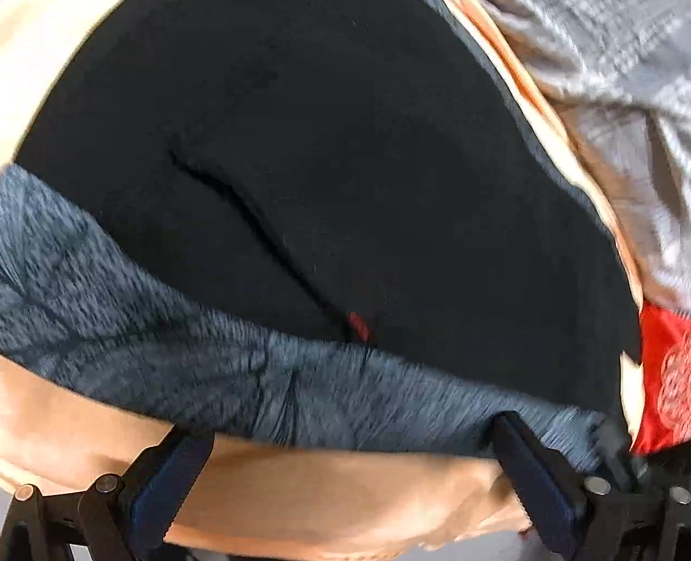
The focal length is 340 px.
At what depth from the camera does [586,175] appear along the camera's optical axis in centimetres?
33.4

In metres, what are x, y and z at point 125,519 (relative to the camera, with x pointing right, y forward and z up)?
(-0.049, 0.048, -0.050)

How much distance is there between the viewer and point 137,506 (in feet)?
0.174

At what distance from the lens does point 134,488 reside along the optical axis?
5.8 centimetres

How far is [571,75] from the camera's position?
242mm

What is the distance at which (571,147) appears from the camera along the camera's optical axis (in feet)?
1.035

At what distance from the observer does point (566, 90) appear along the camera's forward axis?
25.8cm

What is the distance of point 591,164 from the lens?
32.6cm

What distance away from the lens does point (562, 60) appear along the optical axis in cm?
23.2

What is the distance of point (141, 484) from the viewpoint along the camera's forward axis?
0.196 feet
